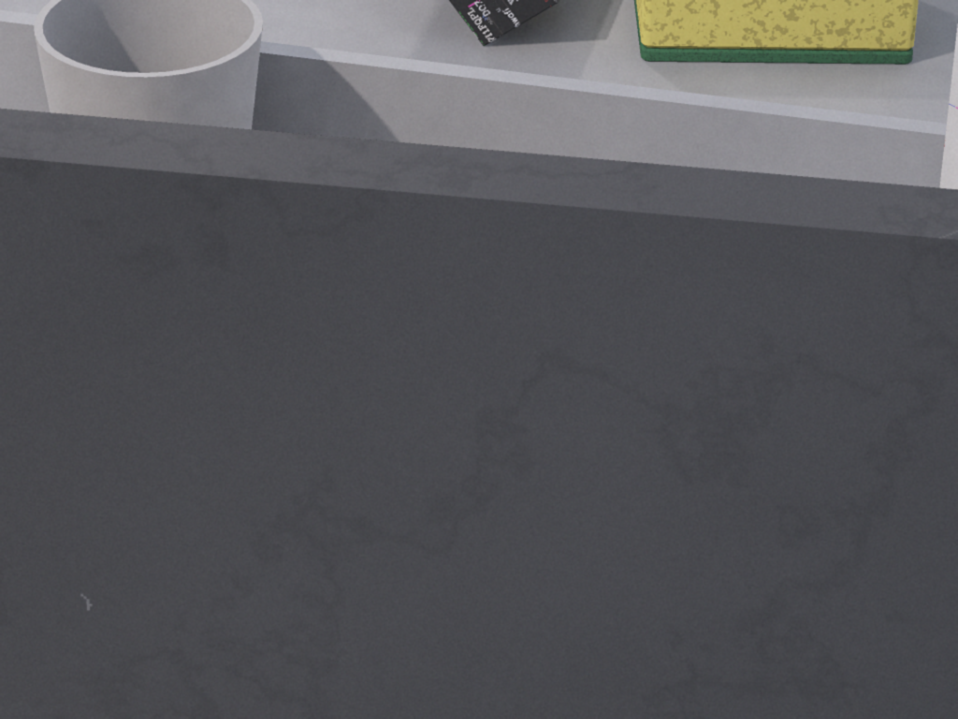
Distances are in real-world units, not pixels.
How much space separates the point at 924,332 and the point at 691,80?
0.690m

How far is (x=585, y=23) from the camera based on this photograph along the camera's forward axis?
1.355 m

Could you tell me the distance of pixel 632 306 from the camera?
2.096ft

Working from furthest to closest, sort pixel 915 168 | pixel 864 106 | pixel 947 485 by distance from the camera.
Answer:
pixel 864 106 → pixel 915 168 → pixel 947 485

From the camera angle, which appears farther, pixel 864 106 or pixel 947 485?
pixel 864 106

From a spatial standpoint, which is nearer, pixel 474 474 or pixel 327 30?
pixel 474 474

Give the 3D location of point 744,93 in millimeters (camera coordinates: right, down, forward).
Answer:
(108, -109, 1305)

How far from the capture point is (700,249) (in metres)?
0.630

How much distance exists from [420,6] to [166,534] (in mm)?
707

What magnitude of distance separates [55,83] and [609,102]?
19.8 centimetres

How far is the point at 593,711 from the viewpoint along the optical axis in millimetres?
695

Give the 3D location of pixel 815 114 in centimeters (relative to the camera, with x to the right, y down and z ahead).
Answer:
(12.0, -8.7, 113.8)

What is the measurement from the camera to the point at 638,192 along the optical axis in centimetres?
63.4

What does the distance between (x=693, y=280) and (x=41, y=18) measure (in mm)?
543

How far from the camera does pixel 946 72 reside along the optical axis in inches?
52.09

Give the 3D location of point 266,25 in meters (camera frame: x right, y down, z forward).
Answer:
(-0.090, -0.141, 1.348)

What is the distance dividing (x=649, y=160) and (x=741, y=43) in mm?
179

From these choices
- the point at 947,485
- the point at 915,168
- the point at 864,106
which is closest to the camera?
the point at 947,485

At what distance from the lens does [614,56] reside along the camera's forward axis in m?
1.330

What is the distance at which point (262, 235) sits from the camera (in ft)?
2.107

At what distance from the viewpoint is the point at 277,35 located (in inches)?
52.79

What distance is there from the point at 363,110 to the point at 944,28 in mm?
306
